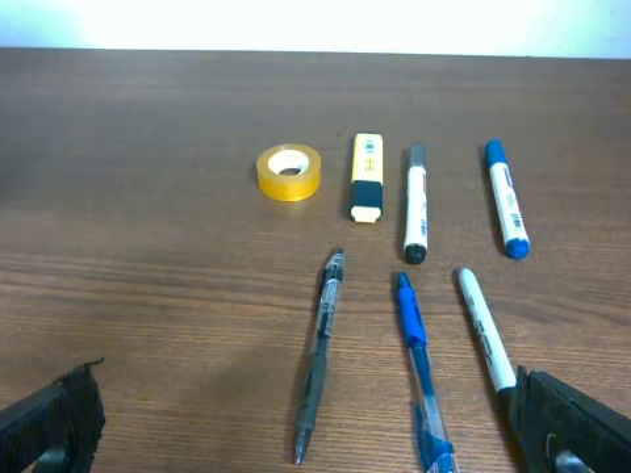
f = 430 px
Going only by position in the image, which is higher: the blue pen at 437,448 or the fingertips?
the fingertips

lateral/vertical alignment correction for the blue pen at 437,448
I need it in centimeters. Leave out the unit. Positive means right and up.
(6, -11)

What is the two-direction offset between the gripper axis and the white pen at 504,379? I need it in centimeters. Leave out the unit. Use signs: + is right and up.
(10, -9)

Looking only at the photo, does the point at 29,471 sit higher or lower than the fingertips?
lower

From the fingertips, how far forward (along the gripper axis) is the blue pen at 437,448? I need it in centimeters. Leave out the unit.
7

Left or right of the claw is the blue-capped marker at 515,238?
right

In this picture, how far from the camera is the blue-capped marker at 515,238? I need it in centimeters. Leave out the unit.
30

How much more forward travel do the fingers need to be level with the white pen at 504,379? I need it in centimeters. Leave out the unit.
10

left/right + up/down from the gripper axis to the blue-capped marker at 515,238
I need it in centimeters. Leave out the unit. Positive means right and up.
(14, -5)

